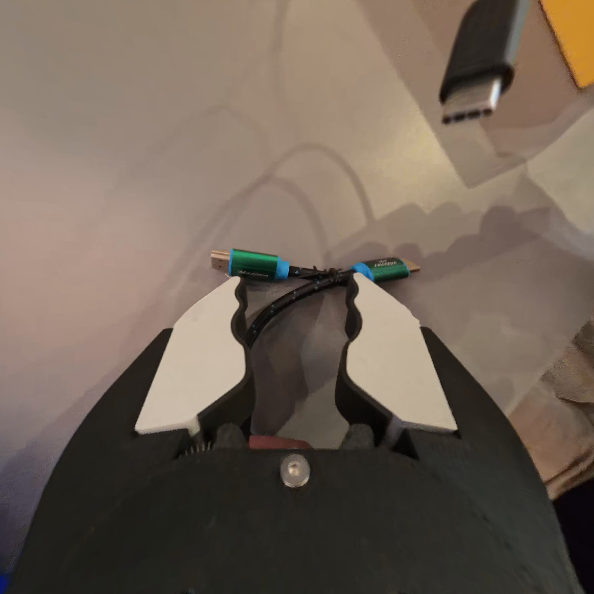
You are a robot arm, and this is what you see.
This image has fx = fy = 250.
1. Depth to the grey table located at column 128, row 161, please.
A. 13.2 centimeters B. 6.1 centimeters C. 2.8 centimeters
A
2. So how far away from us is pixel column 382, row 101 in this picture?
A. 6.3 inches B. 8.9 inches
A
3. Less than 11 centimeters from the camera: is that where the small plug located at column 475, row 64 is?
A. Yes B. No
A
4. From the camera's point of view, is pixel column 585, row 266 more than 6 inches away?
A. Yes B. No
A
